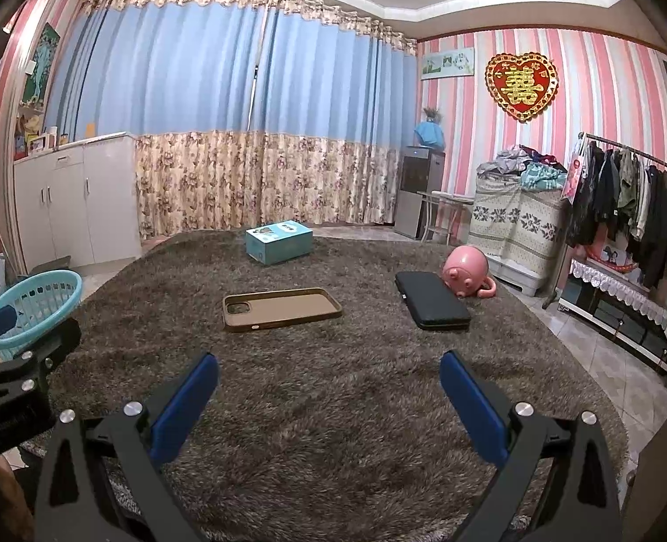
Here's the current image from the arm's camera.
Report the depth value at the point at <274, 236>. (in centimetres) A rough figure will do. Write numbers in words. Forty-seven centimetres
I'd like the distance from the camera to the point at <196, 118>. (in centimetres) A rough figure will do. Write numbers in words. One hundred eighty-three centimetres
Tell me the distance from the viewpoint to the point at <282, 176>. (in centimetres) A rough figure will do. Write numbers in words. Two hundred forty-six centimetres
please estimate depth for the point at <454, 238>
(in centimetres) A rough figure will do. Write numbers in words. Two hundred sixty-four centimetres
Does the point at <295, 447> appear deeper in the image than the point at <504, 380>? Nope
